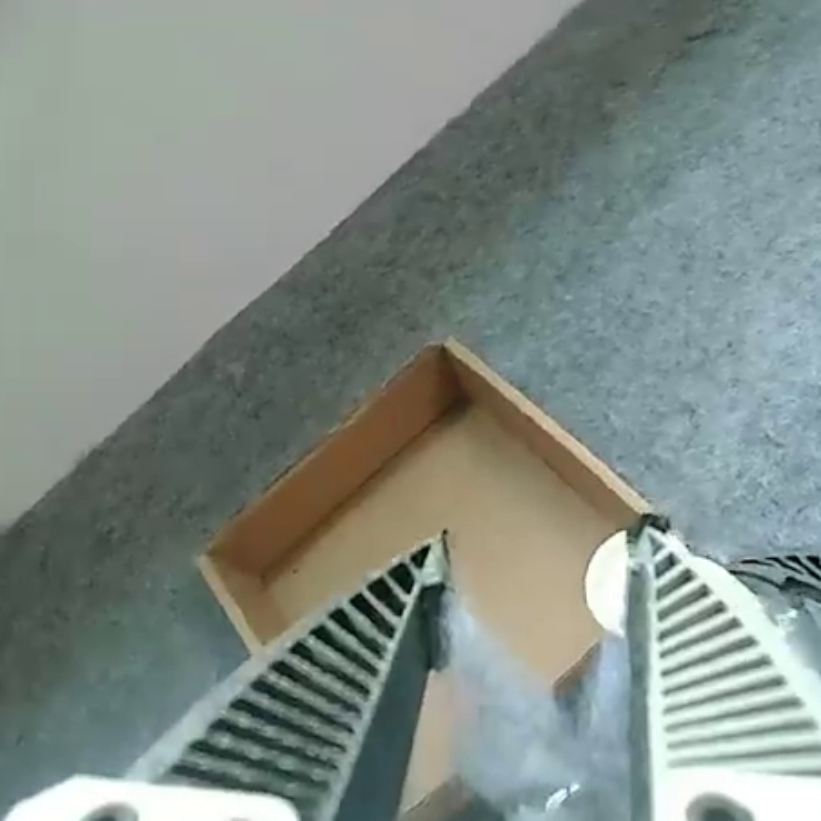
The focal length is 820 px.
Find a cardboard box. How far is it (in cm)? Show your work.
Location: (453, 453)
Edges: (311, 454), (563, 676)
Size in the image = sqrt((563 - 311)**2 + (676 - 454)**2) = 336 px
True size ~ 14.4 cm
Depth = focal length * true size / size in the image = 820 * 14.4 / 336 = 35.1 cm
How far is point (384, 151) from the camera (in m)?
0.52
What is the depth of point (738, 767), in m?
0.08
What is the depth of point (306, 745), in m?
0.09
